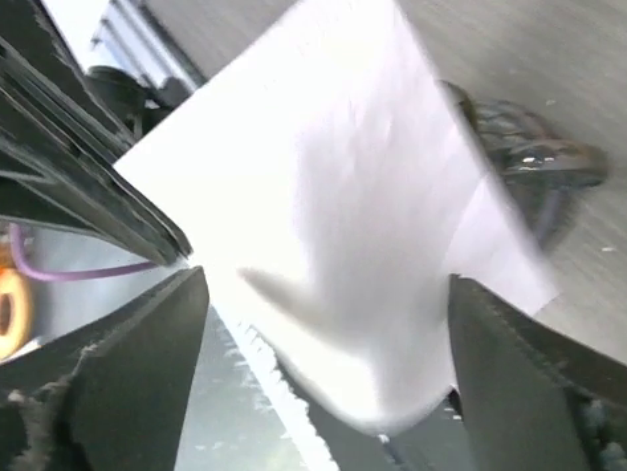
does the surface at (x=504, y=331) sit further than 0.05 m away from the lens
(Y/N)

Y

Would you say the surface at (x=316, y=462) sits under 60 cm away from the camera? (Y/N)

Y

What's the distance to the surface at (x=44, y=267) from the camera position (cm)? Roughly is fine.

82

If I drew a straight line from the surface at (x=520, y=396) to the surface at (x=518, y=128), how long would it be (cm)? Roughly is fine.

27

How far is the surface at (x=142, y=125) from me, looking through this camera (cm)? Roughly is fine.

49

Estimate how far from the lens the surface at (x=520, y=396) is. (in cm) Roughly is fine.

9

